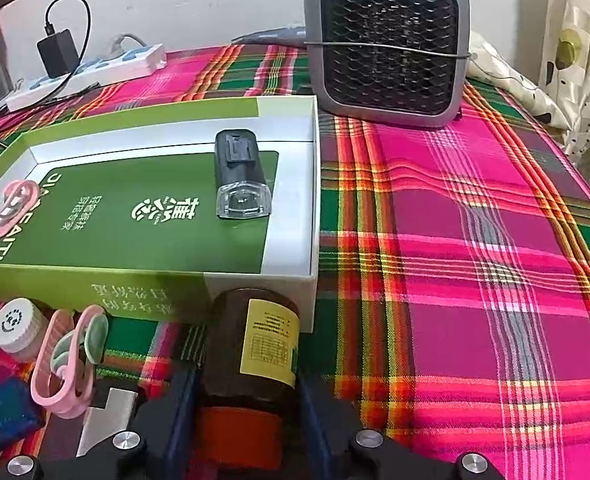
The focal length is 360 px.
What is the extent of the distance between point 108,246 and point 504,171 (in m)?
0.261

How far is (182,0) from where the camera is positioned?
1.606ft

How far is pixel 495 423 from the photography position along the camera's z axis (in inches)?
4.22

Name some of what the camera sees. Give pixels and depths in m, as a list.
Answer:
- brown bottle (249, 357): 0.099 m

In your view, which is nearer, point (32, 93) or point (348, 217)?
point (348, 217)

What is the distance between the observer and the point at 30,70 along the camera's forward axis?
0.524 metres

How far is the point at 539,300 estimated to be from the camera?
14.6cm

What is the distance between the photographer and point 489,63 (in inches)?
13.53

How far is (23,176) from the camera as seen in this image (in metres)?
0.230

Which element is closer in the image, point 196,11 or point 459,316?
point 459,316

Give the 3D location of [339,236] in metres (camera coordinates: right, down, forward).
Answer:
(0.022, -0.002, 0.175)

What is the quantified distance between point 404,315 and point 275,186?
0.102 meters

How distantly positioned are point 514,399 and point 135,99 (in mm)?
394

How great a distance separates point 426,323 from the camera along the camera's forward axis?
13.9 centimetres

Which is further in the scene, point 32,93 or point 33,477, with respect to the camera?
point 32,93

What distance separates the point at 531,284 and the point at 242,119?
19.6cm

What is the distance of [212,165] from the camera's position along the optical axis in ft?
0.718

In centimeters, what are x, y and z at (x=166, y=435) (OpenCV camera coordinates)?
(-3.0, 4.7, 7.2)
